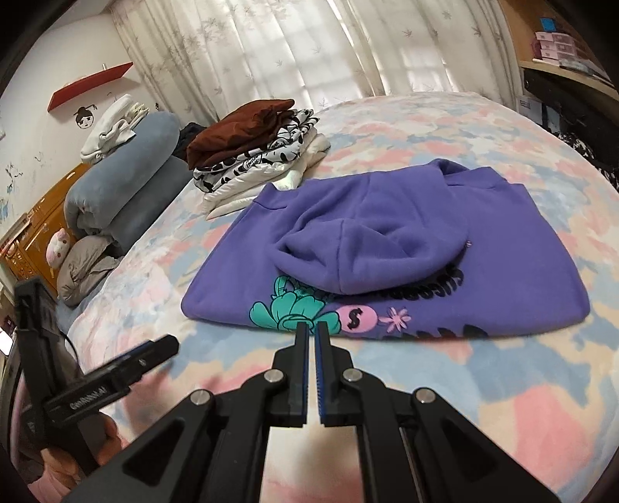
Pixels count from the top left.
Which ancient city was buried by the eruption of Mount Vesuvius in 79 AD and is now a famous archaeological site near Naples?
Pompeii
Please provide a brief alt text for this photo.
Gripper facing a folded purple hoodie on a bed
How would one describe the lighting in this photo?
The scene is brightly lit, with daylight coming through the pale curtains at the back.
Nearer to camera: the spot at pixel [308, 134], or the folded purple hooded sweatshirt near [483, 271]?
folded purple hooded sweatshirt near [483, 271]
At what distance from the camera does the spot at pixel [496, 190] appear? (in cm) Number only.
27.0
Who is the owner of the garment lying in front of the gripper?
The photo does not show who owns the garment, so this cannot be determined.
